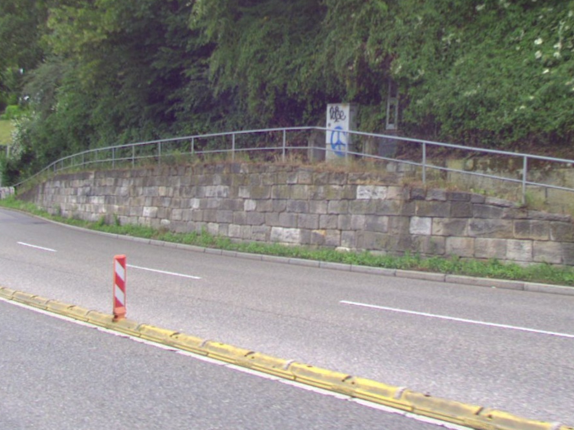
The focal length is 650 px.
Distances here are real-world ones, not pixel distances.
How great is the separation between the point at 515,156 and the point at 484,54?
2.33 metres

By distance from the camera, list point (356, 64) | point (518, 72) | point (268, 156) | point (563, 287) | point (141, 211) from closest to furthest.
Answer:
point (563, 287) < point (518, 72) < point (356, 64) < point (268, 156) < point (141, 211)

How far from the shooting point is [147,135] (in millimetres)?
23378

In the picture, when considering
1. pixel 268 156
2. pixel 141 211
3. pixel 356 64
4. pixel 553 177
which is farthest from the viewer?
pixel 141 211

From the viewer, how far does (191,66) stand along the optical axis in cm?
1993

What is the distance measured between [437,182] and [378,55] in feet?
9.87

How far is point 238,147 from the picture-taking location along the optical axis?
1875cm

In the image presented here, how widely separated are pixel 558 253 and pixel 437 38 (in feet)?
19.4

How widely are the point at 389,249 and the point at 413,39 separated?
453cm

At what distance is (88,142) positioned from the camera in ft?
101

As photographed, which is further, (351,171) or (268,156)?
(268,156)

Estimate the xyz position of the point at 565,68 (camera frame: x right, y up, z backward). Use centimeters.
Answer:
(516, 264, -1195)

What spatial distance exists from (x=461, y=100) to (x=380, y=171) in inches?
84.7

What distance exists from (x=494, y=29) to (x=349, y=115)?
12.6 ft

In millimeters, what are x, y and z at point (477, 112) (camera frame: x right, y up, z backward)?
(3855, 2026, -13033)

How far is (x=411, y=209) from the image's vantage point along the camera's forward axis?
12.2 metres

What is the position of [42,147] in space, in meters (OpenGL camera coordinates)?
(-14.53, 3.92, -37.84)

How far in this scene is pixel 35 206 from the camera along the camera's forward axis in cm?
3363

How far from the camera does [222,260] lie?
14239 mm

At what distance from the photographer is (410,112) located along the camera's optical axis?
14.0 meters

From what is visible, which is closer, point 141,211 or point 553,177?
point 553,177

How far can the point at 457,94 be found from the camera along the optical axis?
524 inches
